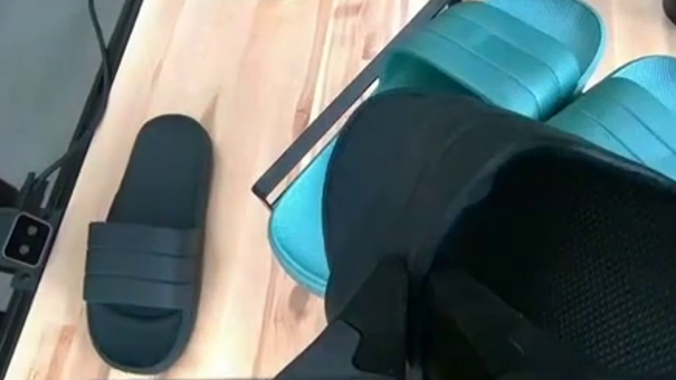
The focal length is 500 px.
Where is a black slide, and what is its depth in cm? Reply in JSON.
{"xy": [146, 244], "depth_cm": 41.9}
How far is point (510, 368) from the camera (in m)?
0.06
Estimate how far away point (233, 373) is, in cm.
43.4
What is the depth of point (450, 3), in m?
0.34
